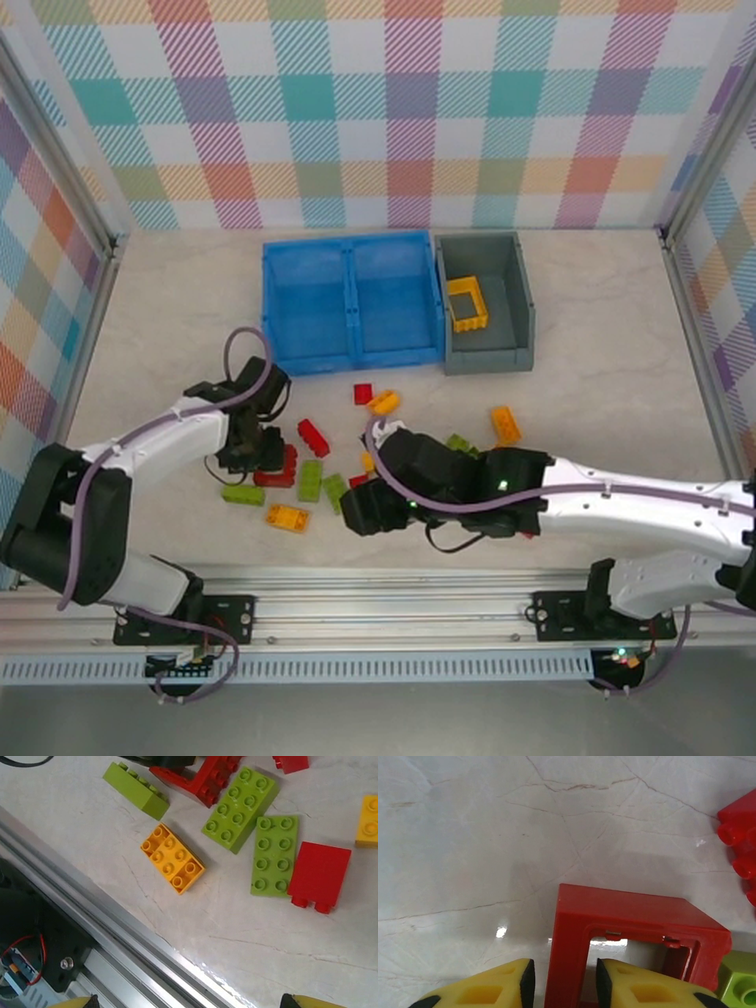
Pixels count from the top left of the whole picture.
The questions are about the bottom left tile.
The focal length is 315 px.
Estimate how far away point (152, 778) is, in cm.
31.6
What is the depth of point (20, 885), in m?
0.374
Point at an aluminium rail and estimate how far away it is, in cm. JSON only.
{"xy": [148, 965], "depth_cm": 29.5}
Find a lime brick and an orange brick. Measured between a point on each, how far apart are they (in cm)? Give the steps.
Lime brick: pixel (136, 789), depth ≈ 28.3 cm
Orange brick: pixel (172, 857), depth ≈ 27.2 cm
Difference across the image ≈ 7.1 cm
Depth difference = 28.3 - 27.2 = 1.1 cm
Straight-line distance = √(difference across the image² + depth difference²) = √(7.1² + 1.1²) = 7.2 cm
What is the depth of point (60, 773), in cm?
37.9
